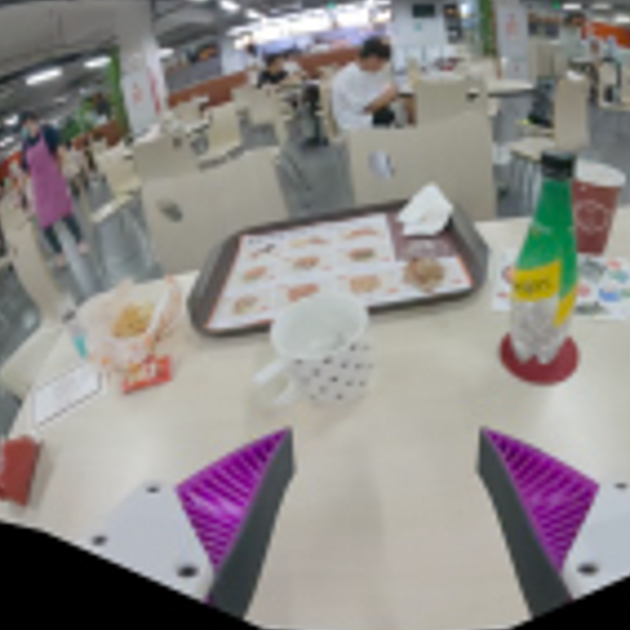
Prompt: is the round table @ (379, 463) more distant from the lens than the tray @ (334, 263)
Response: no

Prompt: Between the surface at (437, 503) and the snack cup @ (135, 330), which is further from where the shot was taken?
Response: That would be the snack cup @ (135, 330).

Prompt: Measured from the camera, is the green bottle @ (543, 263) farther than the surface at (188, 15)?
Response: no

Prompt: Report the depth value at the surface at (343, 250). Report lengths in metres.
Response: About 0.593 metres.

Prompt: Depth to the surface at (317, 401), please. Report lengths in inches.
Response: I'd estimate 14.5 inches.

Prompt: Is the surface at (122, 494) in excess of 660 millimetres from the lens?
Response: no

